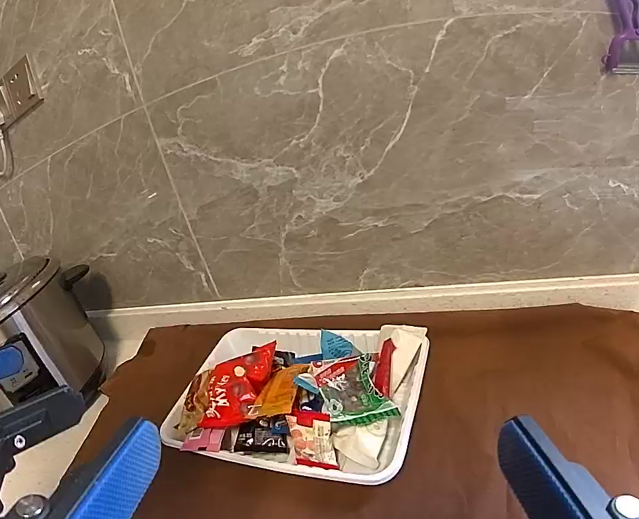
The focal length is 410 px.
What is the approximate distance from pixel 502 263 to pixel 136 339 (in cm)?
60.7

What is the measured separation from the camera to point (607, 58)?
11.62 inches

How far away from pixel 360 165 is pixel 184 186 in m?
0.234

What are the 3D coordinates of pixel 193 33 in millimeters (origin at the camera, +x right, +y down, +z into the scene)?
(-144, -263, 405)

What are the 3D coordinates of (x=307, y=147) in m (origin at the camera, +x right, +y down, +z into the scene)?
(-0.014, -0.124, 0.443)

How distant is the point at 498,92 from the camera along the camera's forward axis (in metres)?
0.355

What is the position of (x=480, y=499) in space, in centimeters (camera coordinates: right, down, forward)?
(13.6, 19.9, 28.3)

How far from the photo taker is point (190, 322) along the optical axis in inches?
24.22

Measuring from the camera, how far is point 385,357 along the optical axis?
0.417 metres

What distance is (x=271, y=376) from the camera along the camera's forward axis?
438 mm

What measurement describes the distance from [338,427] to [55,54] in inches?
24.40

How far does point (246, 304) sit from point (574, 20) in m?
0.539

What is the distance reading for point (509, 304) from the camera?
446 millimetres

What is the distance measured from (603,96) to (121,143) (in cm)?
58.5

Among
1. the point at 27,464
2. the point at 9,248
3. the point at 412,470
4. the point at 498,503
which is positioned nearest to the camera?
the point at 498,503

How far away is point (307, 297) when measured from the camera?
54.1cm

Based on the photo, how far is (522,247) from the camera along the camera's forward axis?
1.402 feet

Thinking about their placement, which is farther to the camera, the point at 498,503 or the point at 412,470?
the point at 412,470

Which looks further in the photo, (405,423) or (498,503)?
(405,423)

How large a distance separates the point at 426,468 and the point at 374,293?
23.4 centimetres

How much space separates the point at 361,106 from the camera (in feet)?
1.324

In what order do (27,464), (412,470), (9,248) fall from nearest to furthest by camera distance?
(412,470), (27,464), (9,248)

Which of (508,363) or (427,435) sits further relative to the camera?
(508,363)
